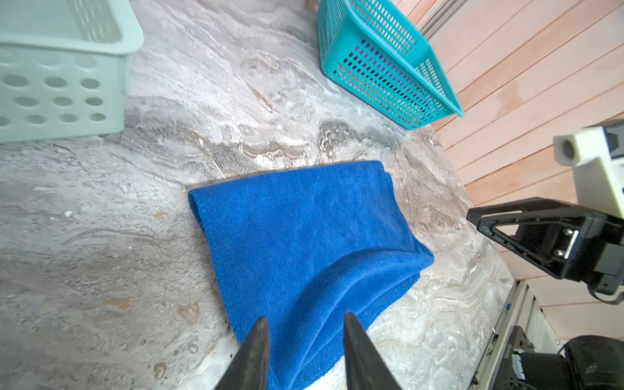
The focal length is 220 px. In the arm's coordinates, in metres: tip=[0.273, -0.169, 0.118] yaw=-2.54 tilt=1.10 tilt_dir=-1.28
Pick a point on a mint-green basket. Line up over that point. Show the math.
Mint-green basket: pixel (68, 42)
Where the gripper would land: (233, 335)
Offset right in the picture ≈ -0.126 m
Offset up in the picture ≈ 0.115 m
Picture right, in the arm's axes = (cos(yaw), sin(yaw)) = (cos(-2.54), sin(-2.54)) = (-0.824, -0.566)
Picture up, in the arm's axes = (-sin(yaw), cos(yaw)) = (0.566, -0.824)
Move = offset right · picture right + offset up · picture up = -0.126 · (-0.824, -0.566) + 0.115 · (0.566, -0.824) = (0.169, -0.023) m
New position = tip + move = (0.273, -0.169) + (0.169, -0.023) = (0.442, -0.192) m
Length of the move = √(0.169² + (-0.023)²) = 0.171 m
Lined up already (within 0.02 m)? 0.171 ≥ 0.02, so no
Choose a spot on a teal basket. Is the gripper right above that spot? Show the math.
Teal basket: pixel (378, 57)
Where the gripper would land: (233, 335)
Offset right in the picture ≈ 0.153 m
Offset up in the picture ≈ 0.374 m
Picture right, in the arm's axes = (cos(yaw), sin(yaw)) = (cos(-2.54), sin(-2.54)) = (-0.824, -0.566)
Picture up, in the arm's axes = (-sin(yaw), cos(yaw)) = (0.566, -0.824)
Move = offset right · picture right + offset up · picture up = 0.153 · (-0.824, -0.566) + 0.374 · (0.566, -0.824) = (0.086, -0.395) m
New position = tip + move = (0.273, -0.169) + (0.086, -0.395) = (0.359, -0.564) m
Length of the move = √(0.086² + (-0.395)²) = 0.404 m
Lined up (within 0.02 m)? 0.404 ≥ 0.02, so no
